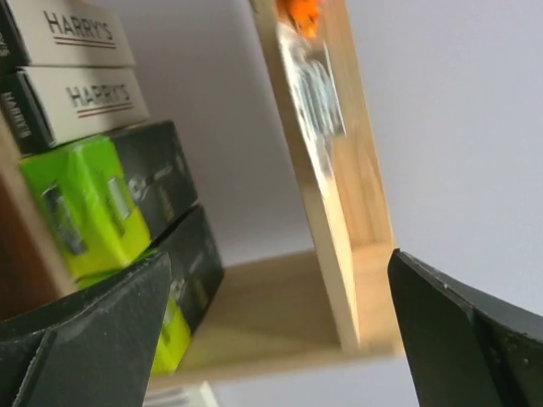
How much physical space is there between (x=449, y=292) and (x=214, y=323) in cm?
33.4

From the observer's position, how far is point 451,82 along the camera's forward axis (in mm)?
469

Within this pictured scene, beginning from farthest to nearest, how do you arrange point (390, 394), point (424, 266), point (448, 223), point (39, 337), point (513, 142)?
1. point (390, 394)
2. point (448, 223)
3. point (513, 142)
4. point (424, 266)
5. point (39, 337)

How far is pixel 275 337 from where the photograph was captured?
34.9 cm

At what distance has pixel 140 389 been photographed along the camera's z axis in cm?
11.7

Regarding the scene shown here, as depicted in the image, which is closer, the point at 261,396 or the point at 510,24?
the point at 510,24

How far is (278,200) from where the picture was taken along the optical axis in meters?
0.534

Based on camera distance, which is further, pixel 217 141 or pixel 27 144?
pixel 217 141

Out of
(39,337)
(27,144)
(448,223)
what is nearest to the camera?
(39,337)

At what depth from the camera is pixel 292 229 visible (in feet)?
1.776

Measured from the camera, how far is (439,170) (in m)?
0.497

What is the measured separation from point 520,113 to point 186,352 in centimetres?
46.1

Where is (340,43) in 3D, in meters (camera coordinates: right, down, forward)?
(0.071, -0.164, 0.405)

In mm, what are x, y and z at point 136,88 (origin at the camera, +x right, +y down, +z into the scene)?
(-144, -122, 425)

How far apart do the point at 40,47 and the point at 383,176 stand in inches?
15.37

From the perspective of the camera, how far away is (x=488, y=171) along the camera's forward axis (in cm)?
48.7

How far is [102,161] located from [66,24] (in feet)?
0.408

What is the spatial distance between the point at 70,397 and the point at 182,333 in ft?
0.983

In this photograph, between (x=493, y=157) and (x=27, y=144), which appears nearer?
(x=27, y=144)

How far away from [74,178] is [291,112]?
166 mm

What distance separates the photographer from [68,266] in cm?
31.2

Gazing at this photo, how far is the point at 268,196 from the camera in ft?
1.754

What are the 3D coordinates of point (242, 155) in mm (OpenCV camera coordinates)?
(-38, -64, 526)
